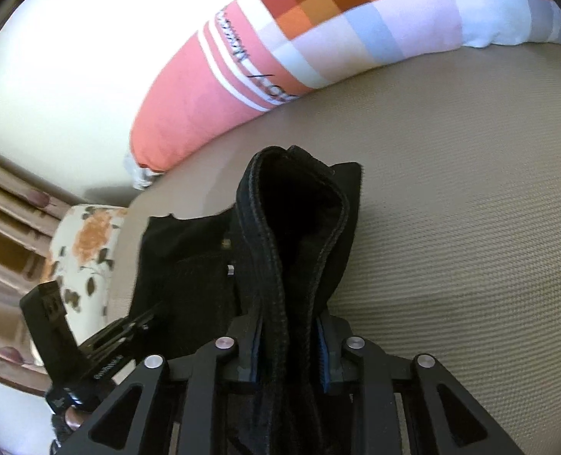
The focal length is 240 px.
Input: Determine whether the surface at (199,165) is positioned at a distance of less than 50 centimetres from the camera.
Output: yes
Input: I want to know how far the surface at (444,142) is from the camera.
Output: The depth is 14 centimetres.
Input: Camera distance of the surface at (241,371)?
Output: It's 7 centimetres away.
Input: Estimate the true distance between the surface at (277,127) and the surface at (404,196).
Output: Straight line: 19 centimetres.
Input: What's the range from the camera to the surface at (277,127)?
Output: 28 centimetres or so.
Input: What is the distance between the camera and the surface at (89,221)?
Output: About 59 centimetres from the camera.
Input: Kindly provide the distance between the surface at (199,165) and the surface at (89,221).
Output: The distance is about 55 centimetres.
